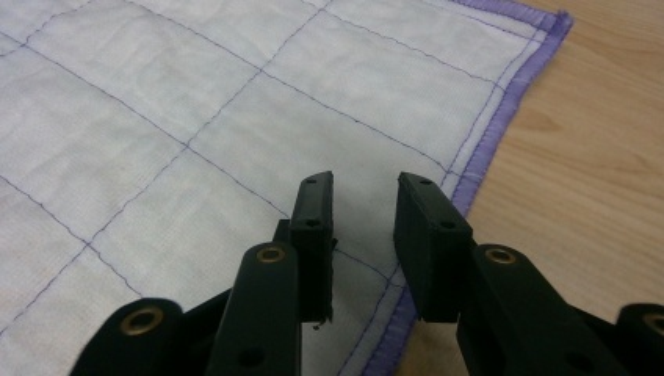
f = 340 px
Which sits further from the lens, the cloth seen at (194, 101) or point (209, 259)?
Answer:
The cloth seen at (194, 101)
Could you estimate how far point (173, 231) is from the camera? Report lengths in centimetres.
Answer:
11.3 cm
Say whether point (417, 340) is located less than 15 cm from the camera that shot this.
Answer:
Yes
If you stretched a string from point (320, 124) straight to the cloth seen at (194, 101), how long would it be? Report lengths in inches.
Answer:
2.1 in
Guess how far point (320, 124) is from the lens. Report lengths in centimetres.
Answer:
13.2 cm
